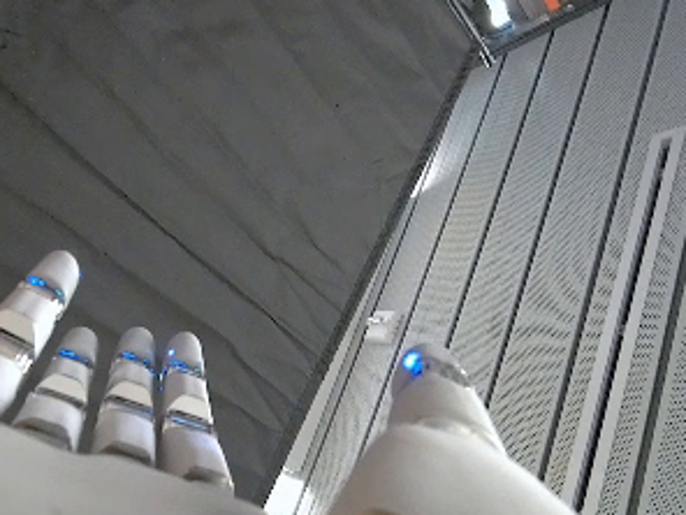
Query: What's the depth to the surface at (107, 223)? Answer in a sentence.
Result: The camera is 0.721 m from the surface at (107, 223).
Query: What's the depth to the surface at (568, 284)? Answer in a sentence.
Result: The camera is 1.754 m from the surface at (568, 284).
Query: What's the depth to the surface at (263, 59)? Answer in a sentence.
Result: The camera is 0.941 m from the surface at (263, 59).
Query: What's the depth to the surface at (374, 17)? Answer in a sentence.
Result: The camera is 1.120 m from the surface at (374, 17).
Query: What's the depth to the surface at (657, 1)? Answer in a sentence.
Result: The camera is 2.222 m from the surface at (657, 1).
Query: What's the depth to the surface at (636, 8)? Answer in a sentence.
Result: The camera is 2.280 m from the surface at (636, 8).
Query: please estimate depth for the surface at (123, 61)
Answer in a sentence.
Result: I'd estimate 0.759 m.
